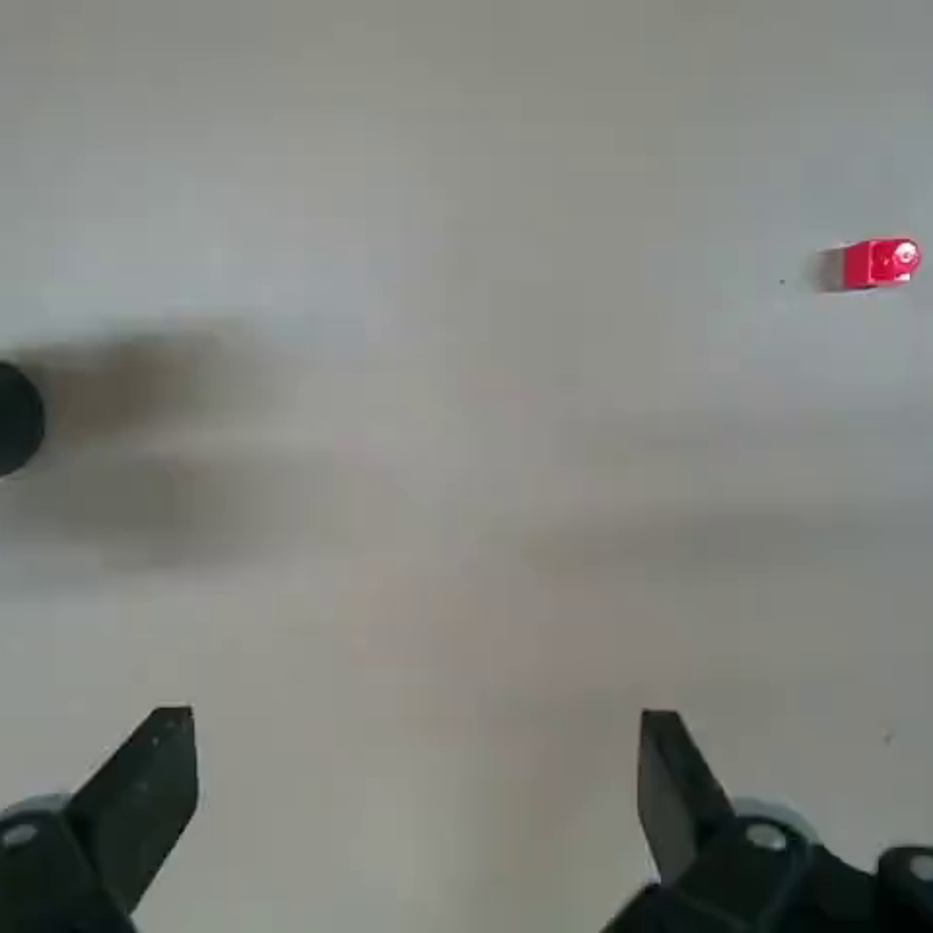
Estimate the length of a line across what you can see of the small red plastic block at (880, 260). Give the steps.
Actual size ~ 3.4 cm
Edges: (879, 239), (883, 285)
Size in the image = sqrt((883 - 879)**2 + (285 - 239)**2) = 46 px
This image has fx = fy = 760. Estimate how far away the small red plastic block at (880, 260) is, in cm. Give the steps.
Distance = focal length * actual size / size in the image = 760 * 3.4 / 46 = 56.2 cm
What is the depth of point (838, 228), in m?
0.587
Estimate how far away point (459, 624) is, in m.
0.634
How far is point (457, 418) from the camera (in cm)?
61.4
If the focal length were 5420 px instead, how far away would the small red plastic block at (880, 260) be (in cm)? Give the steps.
Distance = focal length * actual size / size in the image = 5420 * 3.4 / 46 = 400.6 cm
